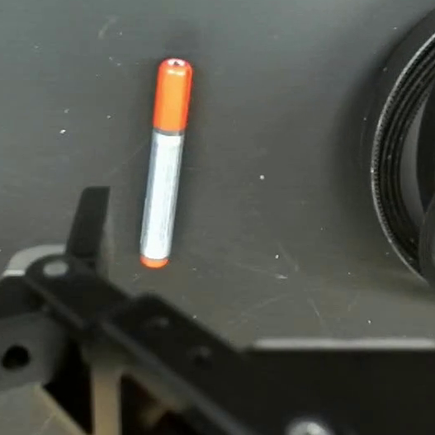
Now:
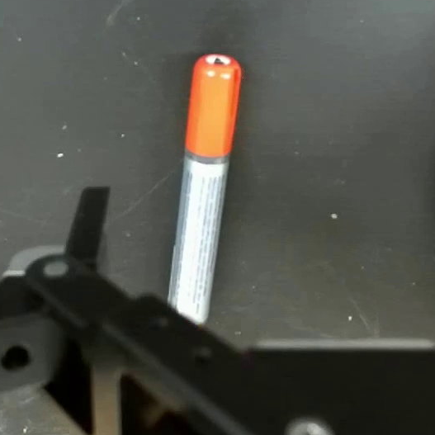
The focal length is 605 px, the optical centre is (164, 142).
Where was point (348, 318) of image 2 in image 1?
[275, 256]
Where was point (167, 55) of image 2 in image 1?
[140, 59]
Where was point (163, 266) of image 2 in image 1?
[137, 212]
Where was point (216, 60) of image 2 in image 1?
[175, 63]
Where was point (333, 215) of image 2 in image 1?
[261, 176]
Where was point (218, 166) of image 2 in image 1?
[176, 137]
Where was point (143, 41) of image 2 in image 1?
[123, 49]
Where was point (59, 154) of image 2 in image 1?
[62, 131]
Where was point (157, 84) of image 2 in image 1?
[133, 79]
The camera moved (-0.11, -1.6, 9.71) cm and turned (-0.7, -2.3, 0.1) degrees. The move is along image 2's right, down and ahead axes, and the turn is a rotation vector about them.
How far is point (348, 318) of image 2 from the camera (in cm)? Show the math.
Same point in image 1: (275, 256)
Lens distortion: small
With the camera's turn undone = (275, 256) rotated by (0.7, 2.3, -0.1) degrees = (300, 249)
Shift in y = 249 − 318 = -69 px
Pixels from centre = 249 − 142 = 107 px
Depth = (focal length × move down − pixels from centre × move ahead) ÷ shift = (605 × (-1.6) − 107 × 9.71) ÷ (-69) = (-968 − 1038.97) ÷ (-69) = -2006.97 ÷ (-69) = 29.1 cm
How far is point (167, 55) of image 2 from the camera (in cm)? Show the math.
Same point in image 1: (140, 59)
Lens distortion: small
With the camera's turn undone = (140, 59) rotated by (0.7, 2.3, -0.1) degrees = (164, 52)
Shift in x = 164 − 167 = -3 px, too small to triangulate
Depth by eye ≈ 23.4 cm
